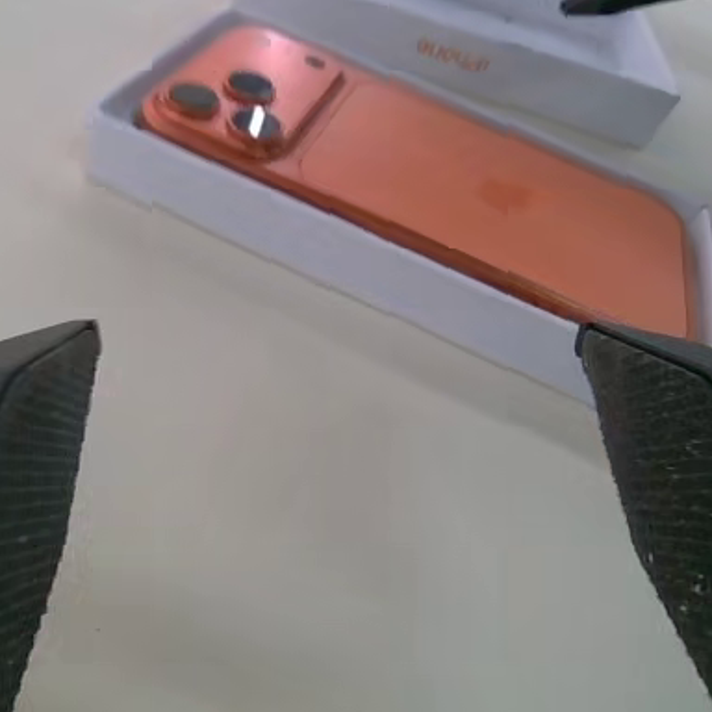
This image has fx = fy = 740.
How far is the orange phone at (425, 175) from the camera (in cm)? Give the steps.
Physical span ≈ 15.7 cm
Edge pixels: (180, 68), (691, 292)
Span in pixels = √((691 − 180)² + (292 − 68)²) = 558 px
Distance = focal length × physical span ÷ span in pixels = 740 × 15.7 ÷ 558 = 20.8 cm
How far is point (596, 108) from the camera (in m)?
0.296
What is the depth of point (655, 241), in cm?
21.2
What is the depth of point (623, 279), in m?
0.195
